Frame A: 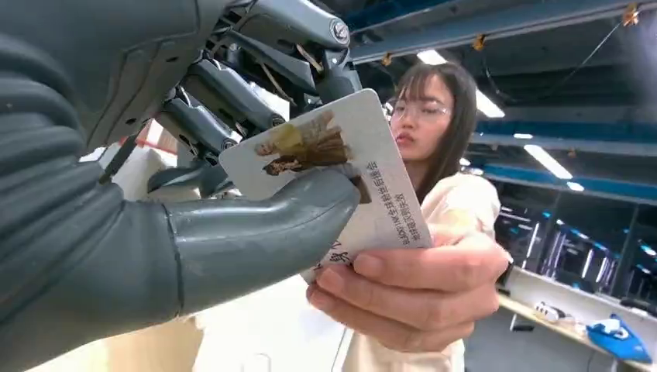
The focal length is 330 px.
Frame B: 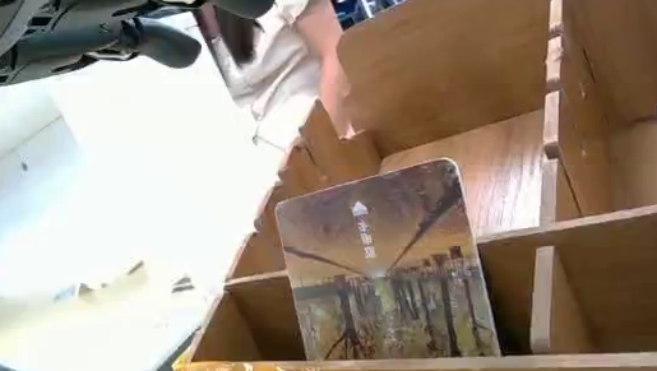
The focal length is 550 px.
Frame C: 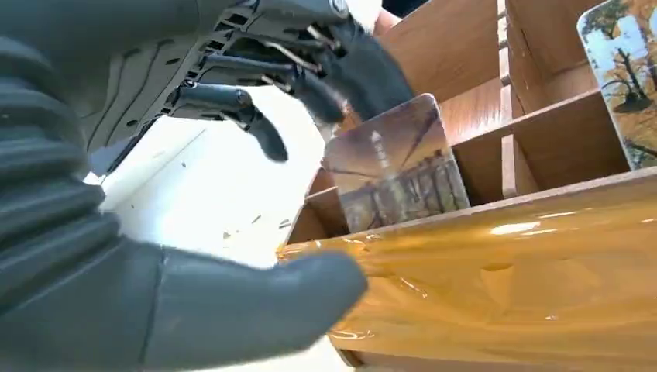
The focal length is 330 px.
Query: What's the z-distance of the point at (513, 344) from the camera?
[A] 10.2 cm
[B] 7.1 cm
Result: A
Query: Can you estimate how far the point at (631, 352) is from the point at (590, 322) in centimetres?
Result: 1.2 cm
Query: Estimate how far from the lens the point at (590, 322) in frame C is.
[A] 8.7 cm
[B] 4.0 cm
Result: A
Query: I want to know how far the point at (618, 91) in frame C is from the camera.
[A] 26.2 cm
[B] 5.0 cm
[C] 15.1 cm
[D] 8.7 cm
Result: D
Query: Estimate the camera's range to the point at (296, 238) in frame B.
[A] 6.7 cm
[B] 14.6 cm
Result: B
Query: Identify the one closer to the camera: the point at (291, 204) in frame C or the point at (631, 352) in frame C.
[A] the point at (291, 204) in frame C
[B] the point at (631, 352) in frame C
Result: B
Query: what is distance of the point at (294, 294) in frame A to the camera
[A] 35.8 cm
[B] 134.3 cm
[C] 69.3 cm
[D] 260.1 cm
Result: A
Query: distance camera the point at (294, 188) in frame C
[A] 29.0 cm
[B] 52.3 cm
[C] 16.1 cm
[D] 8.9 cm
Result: B
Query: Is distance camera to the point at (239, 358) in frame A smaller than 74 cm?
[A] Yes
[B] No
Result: A
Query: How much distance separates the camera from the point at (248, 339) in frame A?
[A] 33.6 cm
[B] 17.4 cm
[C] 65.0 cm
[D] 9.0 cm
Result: A
